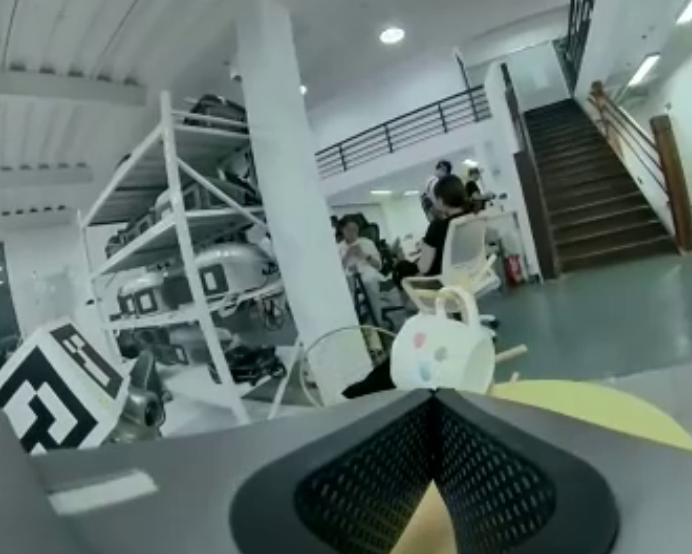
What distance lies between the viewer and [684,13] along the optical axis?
1.172 meters

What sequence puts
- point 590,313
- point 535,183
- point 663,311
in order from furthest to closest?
point 535,183 > point 590,313 > point 663,311

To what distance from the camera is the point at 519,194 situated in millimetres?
2648

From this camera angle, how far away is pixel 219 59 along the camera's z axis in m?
2.055

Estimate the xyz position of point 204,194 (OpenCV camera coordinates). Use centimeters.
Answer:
(-72.1, -39.4, 157.7)

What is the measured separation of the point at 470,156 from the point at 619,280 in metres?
5.325

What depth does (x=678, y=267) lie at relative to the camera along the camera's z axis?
1601 mm

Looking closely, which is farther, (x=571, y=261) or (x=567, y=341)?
(x=571, y=261)

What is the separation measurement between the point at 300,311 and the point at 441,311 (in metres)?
1.407

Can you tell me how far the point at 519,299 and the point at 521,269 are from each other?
52.6 centimetres

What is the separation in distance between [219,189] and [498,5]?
6.981 meters

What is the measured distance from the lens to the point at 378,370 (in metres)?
1.496

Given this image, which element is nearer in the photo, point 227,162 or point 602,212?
point 227,162

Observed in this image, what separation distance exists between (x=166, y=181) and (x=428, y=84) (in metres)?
6.907

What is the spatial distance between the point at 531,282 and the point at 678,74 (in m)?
3.899

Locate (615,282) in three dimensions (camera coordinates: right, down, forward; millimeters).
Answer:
(2106, 101, 1929)

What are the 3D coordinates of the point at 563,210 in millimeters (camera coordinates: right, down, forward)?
(2516, -751, 3068)

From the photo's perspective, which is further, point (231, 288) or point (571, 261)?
point (571, 261)

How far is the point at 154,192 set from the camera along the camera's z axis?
7.370 ft

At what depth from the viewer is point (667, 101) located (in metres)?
2.752

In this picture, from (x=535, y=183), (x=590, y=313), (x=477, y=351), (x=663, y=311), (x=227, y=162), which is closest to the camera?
(x=477, y=351)

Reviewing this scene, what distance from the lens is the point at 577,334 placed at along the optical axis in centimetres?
151.7

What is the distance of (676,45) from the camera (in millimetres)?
1979
